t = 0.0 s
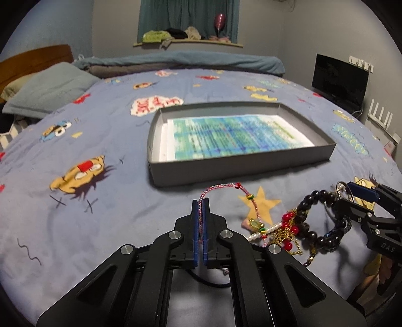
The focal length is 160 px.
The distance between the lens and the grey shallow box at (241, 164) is 17.2 centimetres.
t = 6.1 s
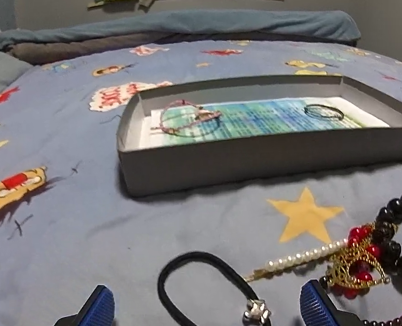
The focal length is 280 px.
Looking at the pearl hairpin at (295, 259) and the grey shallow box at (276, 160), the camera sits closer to the pearl hairpin.
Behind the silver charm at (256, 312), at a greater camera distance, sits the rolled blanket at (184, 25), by 105.1 centimetres.
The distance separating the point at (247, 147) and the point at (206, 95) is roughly 19.1 centimetres.
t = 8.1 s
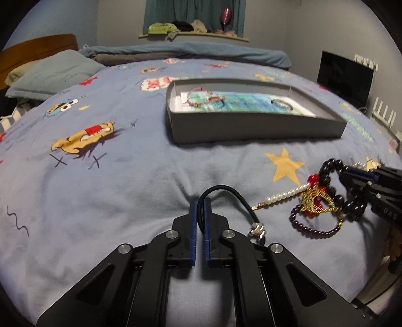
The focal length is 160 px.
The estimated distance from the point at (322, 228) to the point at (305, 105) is 29.3 centimetres.
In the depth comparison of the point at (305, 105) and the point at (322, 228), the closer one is the point at (322, 228).
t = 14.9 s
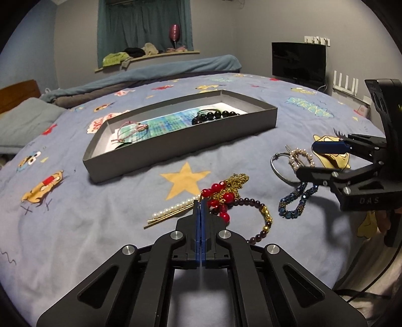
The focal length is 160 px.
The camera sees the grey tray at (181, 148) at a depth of 19.0 centimetres.
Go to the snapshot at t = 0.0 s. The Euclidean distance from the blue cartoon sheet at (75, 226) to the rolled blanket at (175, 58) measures 121.5 centimetres.
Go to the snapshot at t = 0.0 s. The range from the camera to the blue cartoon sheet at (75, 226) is 12.0 centimetres.
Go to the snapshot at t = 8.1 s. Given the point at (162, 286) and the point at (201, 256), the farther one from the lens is the point at (201, 256).
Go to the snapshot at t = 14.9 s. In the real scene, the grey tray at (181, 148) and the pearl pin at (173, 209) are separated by 8.1 centimetres, point to point.
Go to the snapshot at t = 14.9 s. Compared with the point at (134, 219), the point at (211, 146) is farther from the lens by 7.8 centimetres.
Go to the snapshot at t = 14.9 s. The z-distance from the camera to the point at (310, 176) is 13.1 centimetres.
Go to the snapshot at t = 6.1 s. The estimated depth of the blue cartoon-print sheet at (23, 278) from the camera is 13.0 centimetres.
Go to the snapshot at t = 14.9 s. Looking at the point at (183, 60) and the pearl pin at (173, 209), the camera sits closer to the pearl pin at (173, 209).
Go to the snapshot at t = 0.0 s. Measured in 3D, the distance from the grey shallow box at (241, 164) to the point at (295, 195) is 8.4 centimetres.
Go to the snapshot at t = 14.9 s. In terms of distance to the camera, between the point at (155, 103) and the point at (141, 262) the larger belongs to the point at (155, 103).
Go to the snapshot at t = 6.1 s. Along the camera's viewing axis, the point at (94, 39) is 110.1 centimetres out.
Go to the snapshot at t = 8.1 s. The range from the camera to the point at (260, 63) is 101.7 centimetres.
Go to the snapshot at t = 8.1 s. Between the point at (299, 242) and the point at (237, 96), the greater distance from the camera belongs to the point at (237, 96).
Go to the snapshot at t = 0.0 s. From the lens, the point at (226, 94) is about 48.8 centimetres away.
